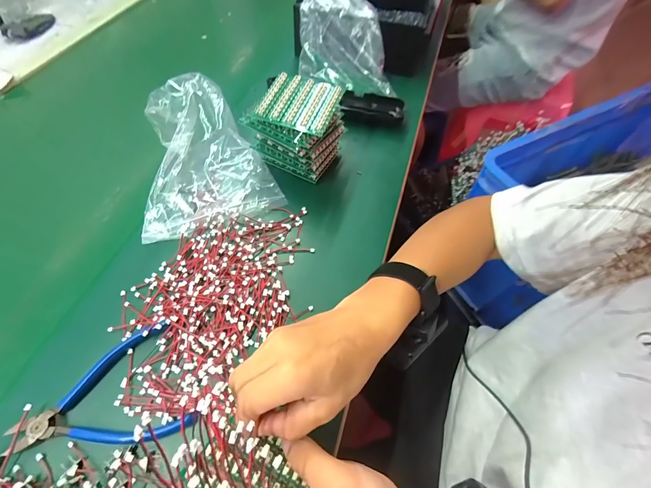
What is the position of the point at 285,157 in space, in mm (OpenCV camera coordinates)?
(-52, -114, 417)

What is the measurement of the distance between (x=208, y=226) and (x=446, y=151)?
1.398 metres

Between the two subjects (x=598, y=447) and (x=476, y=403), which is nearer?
(x=598, y=447)

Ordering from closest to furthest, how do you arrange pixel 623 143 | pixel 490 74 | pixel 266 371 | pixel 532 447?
pixel 266 371 → pixel 532 447 → pixel 623 143 → pixel 490 74

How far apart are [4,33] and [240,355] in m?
0.847

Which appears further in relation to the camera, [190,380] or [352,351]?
[190,380]

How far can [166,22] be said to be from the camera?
106.6cm

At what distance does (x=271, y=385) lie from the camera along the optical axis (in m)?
0.205

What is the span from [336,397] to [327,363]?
3.0 cm

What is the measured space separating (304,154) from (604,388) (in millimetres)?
367

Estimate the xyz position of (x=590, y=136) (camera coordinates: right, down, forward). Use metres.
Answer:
(0.599, -0.244, 0.716)

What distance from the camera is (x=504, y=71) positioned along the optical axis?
3.094 ft

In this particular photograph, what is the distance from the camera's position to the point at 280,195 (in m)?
0.425

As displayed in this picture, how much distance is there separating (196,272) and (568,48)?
111.7 centimetres

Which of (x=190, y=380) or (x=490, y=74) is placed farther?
(x=490, y=74)

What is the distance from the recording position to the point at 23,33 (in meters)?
0.653

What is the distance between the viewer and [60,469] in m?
0.261

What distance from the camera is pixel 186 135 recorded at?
16.94 inches

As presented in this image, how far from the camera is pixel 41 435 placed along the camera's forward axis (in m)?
0.264

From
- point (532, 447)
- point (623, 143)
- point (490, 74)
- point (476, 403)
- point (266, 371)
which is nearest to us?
point (266, 371)

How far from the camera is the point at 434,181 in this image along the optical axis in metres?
0.894

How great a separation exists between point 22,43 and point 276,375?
889 mm

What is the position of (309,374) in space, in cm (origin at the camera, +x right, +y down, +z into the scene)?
(-1.0, 8.4, 20.5)
